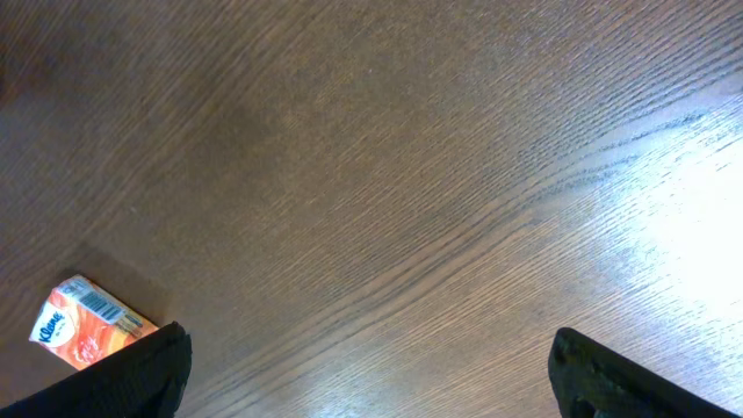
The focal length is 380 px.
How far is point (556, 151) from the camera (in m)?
0.21
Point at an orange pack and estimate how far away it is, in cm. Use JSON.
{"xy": [86, 326], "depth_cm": 26.8}
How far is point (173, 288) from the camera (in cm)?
27.4
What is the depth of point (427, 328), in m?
0.26
